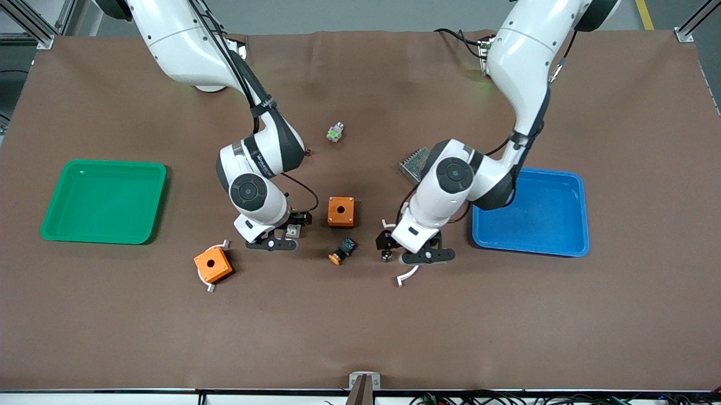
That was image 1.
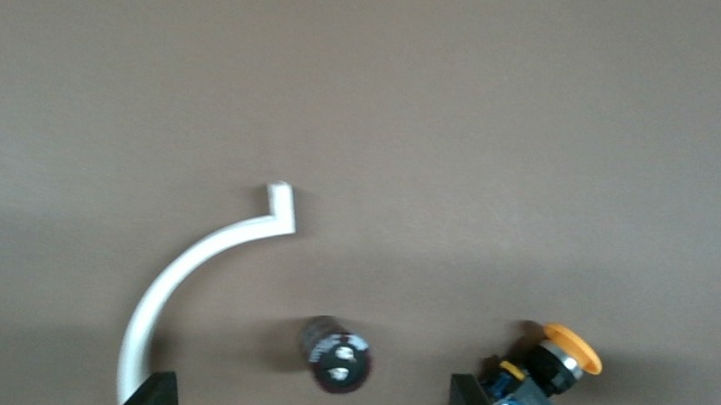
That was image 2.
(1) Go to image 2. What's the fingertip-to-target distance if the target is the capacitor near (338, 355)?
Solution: About 5.1 centimetres.
